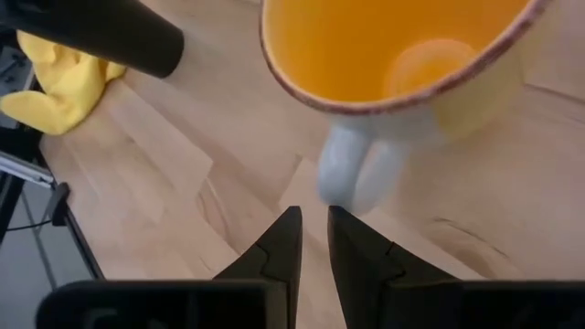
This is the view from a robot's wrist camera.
Q: If this photo were turned upside down, which would then appear lower in it: the white handle seen at [344, 174] or the cup seen at [403, 65]?
A: the cup
Q: Would `dist(the cup seen at [403, 65]) > dist(the white handle seen at [344, 174])` evaluate to true, with dist measured from the camera?
A: yes
Q: Would you agree or disagree that, from the camera's view, the cup seen at [403, 65] is not on the gripper's left?
A: agree
Q: To keep clear of the cup seen at [403, 65], should the operator jog the gripper to the right or left, as seen in the camera image?
A: left
